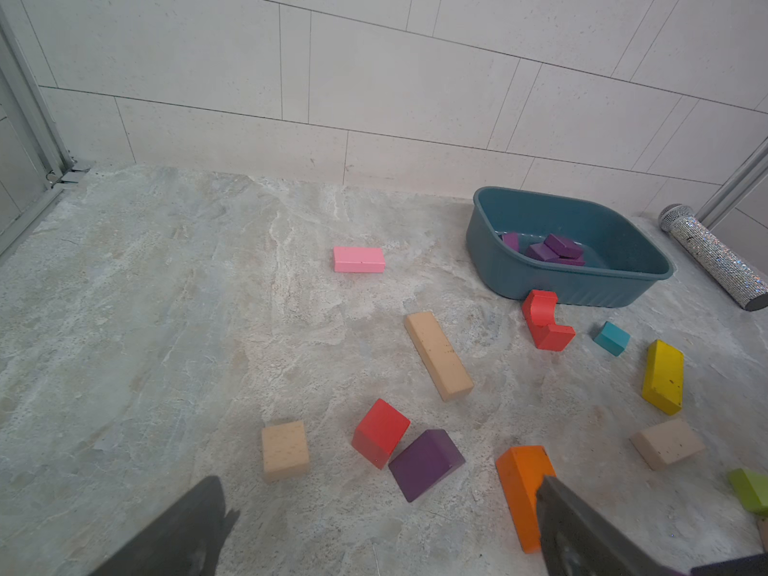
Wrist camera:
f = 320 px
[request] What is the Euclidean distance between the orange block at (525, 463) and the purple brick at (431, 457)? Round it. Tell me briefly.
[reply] Around 7 cm.
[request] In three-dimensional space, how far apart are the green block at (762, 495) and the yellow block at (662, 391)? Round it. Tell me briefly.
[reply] roughly 9 cm
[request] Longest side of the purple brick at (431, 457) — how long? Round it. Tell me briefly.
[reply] around 5 cm
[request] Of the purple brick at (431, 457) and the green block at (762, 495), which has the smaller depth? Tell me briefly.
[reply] It's the purple brick.
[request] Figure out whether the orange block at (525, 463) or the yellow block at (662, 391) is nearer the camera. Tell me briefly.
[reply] That would be the orange block.
